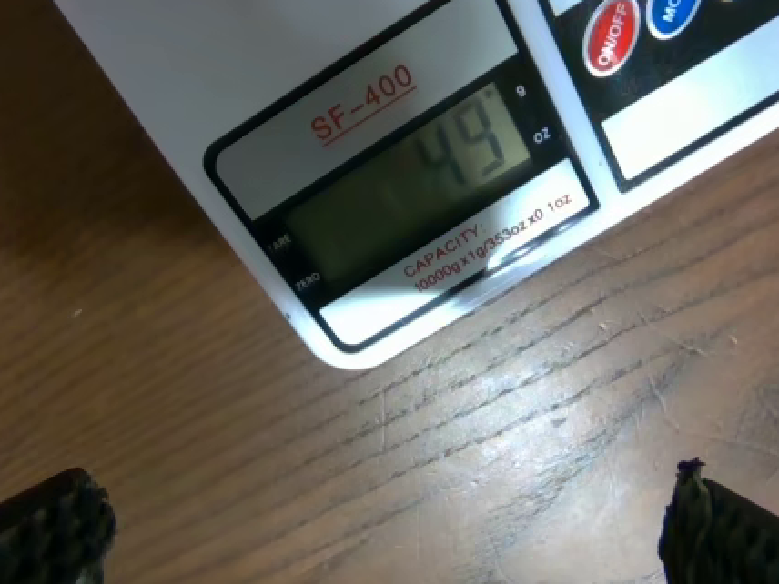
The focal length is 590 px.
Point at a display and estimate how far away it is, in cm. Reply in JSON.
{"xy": [430, 175], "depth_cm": 12.7}
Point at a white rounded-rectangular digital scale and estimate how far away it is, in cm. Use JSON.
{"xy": [414, 128], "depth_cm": 12.2}
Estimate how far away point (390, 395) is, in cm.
16.2
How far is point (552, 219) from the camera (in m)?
0.134
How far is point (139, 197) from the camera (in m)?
0.143
